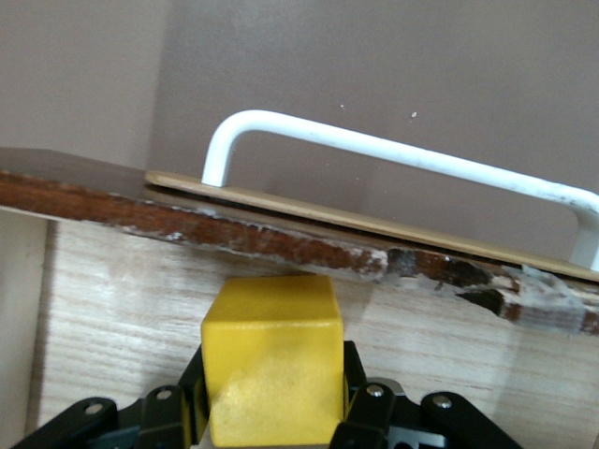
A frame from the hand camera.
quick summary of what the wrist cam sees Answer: A black gripper holds a yellow block inside an open wooden drawer or box, next to a worn brown edge with a white handle above it.
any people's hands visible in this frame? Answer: No, there are no hands in view.
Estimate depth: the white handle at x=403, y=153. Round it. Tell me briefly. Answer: 13 cm or so.
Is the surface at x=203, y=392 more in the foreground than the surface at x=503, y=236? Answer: Yep.
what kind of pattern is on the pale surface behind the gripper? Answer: It has a light wood-grain pattern.
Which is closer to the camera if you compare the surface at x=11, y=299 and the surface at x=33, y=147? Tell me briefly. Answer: the surface at x=11, y=299
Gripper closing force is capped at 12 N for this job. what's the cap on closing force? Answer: 12 N
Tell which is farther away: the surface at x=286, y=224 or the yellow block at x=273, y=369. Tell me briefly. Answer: Farther: the yellow block at x=273, y=369
